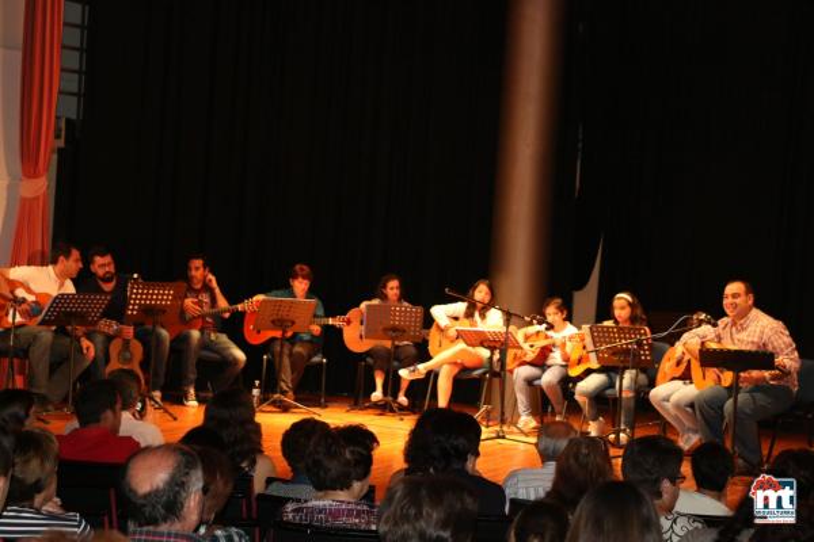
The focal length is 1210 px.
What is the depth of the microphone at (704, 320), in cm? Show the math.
Edges: (691, 323), (715, 320)
True span across the view: about 16.2 cm
Apparent span = sqrt((715 - 691)^2 + (323 - 320)^2) = 24 px
Distance = focal length * true span / apparent span = 1210 * 16.2 / 24 = 816.8 cm
